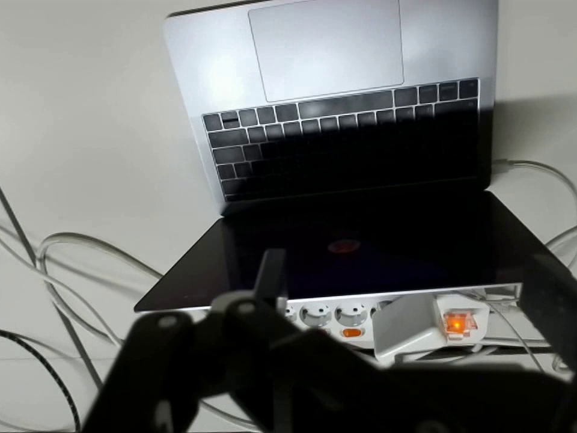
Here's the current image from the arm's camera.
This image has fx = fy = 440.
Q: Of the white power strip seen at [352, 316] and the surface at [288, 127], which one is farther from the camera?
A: The white power strip seen at [352, 316] lies farther out.
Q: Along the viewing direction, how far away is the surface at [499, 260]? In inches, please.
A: The depth is 11.8 in.
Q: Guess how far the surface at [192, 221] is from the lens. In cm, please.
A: Its depth is about 53.3 cm.
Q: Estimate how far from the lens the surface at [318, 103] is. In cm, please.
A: Looks like 43.6 cm.
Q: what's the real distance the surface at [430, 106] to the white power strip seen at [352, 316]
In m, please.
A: I'd say 0.263 m.
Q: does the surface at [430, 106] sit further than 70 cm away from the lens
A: Nope.
